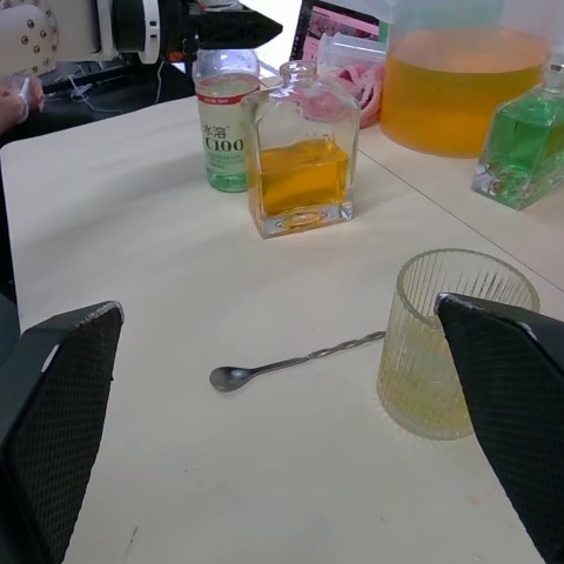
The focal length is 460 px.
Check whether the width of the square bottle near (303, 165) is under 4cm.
Nope
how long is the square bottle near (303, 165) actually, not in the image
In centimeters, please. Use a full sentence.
A ruler laid along the square bottle near (303, 165) would read about 14.3cm.
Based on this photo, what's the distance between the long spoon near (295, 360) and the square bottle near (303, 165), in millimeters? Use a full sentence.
The long spoon near (295, 360) and the square bottle near (303, 165) are 167mm apart.
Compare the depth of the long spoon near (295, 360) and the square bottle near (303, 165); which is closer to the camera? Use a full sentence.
Between the long spoon near (295, 360) and the square bottle near (303, 165), the one closer to the camera is the long spoon.
